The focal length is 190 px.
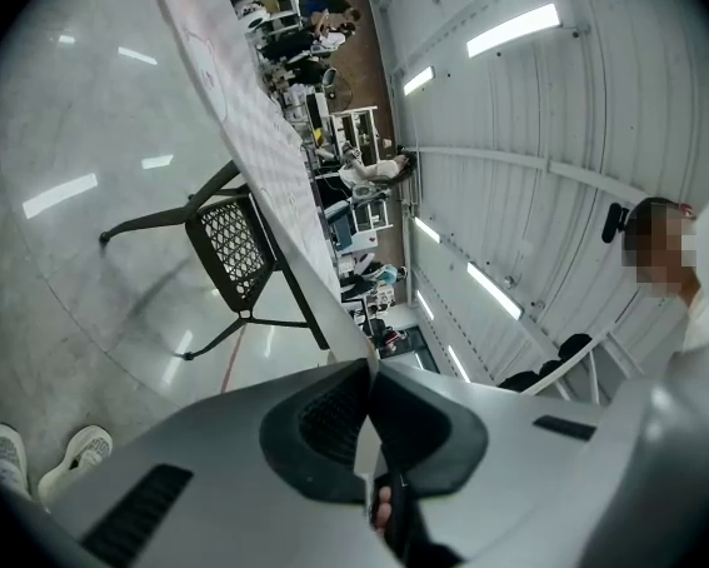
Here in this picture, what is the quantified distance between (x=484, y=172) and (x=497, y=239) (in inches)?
35.87

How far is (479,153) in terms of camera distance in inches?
65.33

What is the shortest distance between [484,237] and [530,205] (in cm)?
82.2

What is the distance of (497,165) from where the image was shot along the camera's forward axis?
158.7cm

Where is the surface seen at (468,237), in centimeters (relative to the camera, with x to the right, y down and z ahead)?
(173.0, -70.1, 254.1)

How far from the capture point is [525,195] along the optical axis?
4.861ft

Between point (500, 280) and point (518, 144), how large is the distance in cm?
186.5

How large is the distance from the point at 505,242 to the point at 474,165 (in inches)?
42.13

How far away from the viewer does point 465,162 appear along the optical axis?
1905mm

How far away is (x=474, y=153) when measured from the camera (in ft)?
5.618

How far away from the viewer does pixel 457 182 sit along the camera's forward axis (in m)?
2.195

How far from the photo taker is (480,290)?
2764mm

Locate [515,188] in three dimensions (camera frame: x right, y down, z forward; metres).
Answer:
(1.795, -1.048, 1.540)

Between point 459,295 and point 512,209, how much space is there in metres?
1.971

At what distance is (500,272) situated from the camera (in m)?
2.301

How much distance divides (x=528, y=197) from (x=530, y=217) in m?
0.233

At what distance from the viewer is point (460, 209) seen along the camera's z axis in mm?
2396

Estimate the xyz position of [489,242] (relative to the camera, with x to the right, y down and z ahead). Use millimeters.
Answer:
(1885, -567, 2243)
